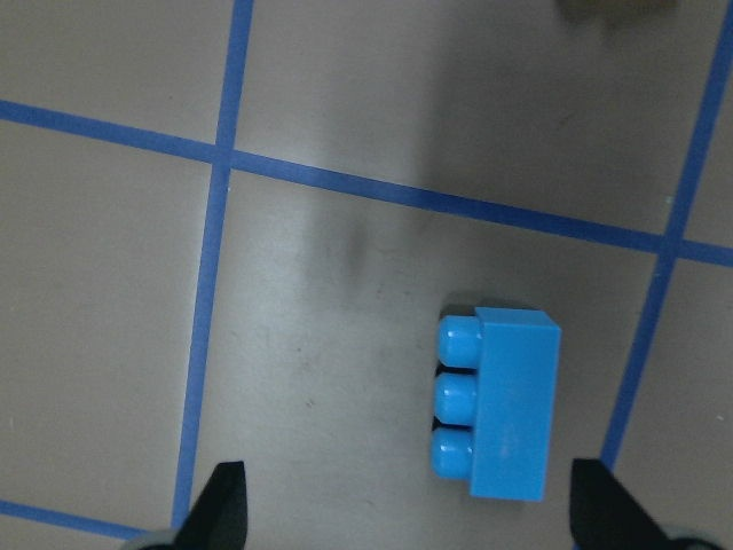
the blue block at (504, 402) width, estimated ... 6cm
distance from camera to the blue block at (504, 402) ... 25cm
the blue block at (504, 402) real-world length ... 9cm
